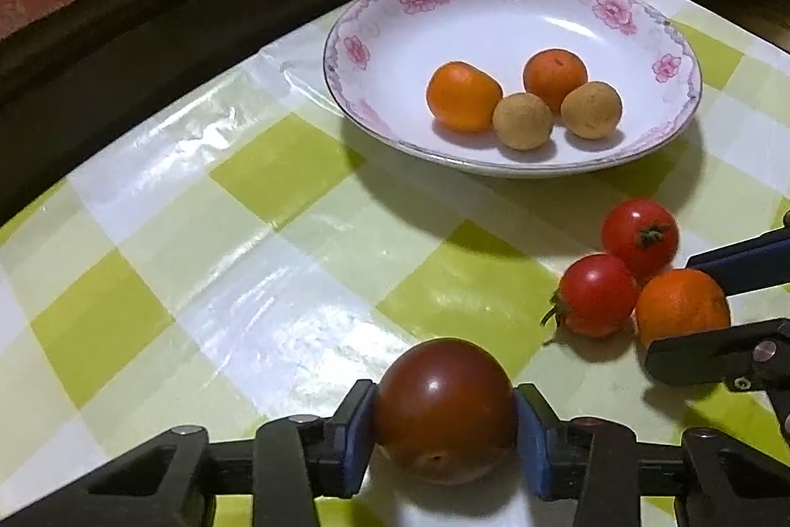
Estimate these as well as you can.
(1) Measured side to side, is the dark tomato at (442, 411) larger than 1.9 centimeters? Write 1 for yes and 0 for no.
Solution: 1
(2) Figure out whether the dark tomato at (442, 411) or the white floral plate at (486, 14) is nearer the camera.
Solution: The dark tomato.
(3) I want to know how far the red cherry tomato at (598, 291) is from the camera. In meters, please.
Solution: 0.171 meters.
